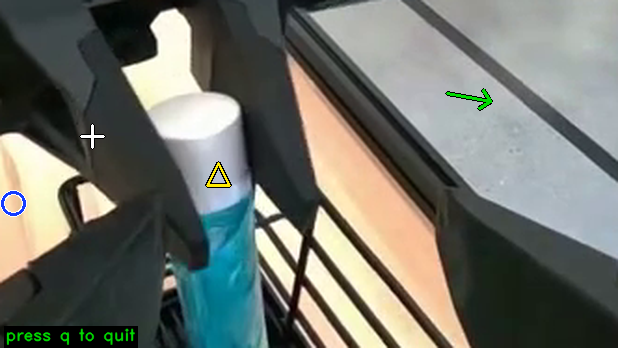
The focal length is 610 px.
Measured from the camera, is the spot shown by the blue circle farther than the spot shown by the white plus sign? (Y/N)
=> Y
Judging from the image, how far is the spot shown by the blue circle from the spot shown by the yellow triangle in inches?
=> About 8.1 in
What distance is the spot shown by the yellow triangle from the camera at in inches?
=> About 5.1 in
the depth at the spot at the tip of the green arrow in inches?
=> About 71.4 in
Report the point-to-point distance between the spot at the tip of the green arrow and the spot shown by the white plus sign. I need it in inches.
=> About 70.8 in
